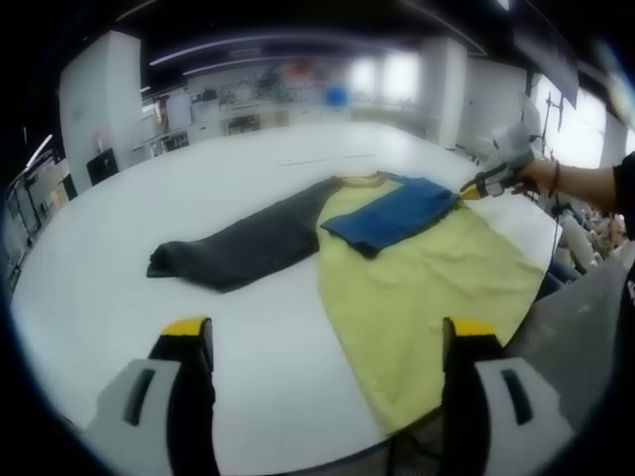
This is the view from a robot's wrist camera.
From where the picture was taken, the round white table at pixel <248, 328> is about 189 mm away.
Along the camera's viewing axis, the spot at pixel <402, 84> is 4000 mm out.
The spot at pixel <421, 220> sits 333 mm from the camera.
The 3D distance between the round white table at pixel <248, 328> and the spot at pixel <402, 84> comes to 5759 mm.
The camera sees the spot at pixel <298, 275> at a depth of 248 mm.
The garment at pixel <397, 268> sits 255 mm from the camera.
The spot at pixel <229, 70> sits 4075 mm from the camera.
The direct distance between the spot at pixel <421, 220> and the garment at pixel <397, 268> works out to 125 mm.
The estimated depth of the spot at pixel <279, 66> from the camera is 4531 mm.
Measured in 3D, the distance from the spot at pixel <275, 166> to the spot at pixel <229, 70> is 6231 mm.
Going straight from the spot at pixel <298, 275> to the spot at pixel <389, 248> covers 130 mm.
